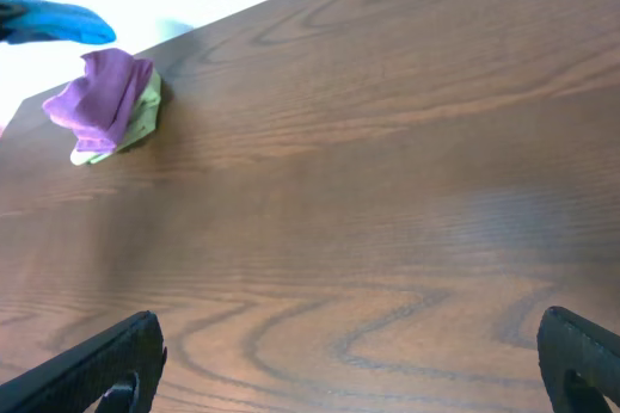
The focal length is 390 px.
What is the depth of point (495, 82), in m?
0.396
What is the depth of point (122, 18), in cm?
74.5
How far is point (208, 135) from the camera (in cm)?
55.7
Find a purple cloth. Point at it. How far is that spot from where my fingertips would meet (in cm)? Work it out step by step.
Where the fingertips would meet: pixel (342, 341), depth ≈ 9.5 cm
Purple cloth: pixel (90, 109), depth ≈ 56.6 cm
Forward = object depth − fingertip depth = 56.6 − 9.5 = 47.1 cm
Right of the fingertips ≈ -37.2 cm
Down from the fingertips ≈ -16.7 cm
Distance = √(forward² + right² + down²) = √(47.1² + (-37.2)² + (-16.7)²) = 62.3 cm
